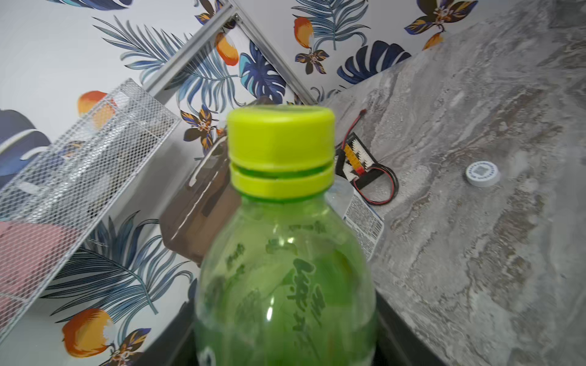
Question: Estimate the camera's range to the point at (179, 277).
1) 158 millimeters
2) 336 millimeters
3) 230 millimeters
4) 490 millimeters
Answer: 4

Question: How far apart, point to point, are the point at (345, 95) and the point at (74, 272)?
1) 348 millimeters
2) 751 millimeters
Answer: 2

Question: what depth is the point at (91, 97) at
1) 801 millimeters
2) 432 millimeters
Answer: 2

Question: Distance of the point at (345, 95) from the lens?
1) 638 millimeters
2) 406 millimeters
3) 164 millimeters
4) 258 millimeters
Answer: 1

